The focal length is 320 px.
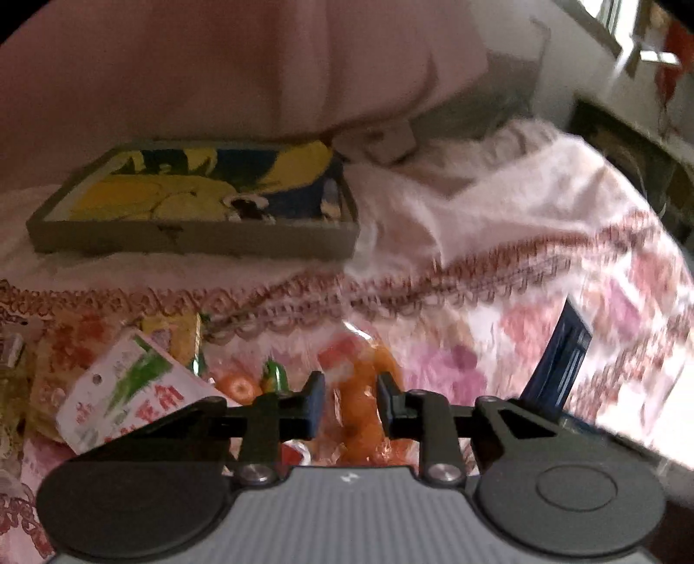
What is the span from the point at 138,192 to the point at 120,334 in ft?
0.759

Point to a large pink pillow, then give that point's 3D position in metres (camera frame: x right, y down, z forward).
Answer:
(216, 65), at (-0.217, -0.375, 0.376)

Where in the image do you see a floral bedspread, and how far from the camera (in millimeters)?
(477, 242), 335 millimeters

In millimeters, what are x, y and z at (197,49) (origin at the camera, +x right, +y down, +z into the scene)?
(-251, -405, 353)

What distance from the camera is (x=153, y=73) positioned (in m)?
0.359

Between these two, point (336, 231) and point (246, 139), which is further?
point (246, 139)

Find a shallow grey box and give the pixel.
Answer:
(195, 236)

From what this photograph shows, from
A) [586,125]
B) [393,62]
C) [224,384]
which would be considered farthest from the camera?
[586,125]

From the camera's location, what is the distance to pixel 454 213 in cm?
33.3

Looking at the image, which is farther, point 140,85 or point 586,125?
point 586,125

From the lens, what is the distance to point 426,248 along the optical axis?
1.027 ft

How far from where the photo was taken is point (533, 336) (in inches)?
10.86

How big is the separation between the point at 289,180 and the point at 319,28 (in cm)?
23.8

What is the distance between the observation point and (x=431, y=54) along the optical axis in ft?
1.252

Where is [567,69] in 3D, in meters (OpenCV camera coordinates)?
(0.641, -0.687, 0.601)

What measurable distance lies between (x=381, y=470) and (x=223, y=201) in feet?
1.123

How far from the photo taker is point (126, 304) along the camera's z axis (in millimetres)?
198

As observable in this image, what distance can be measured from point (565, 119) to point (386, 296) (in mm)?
991

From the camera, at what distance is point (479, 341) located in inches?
10.07

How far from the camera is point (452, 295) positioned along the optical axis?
29.1 cm
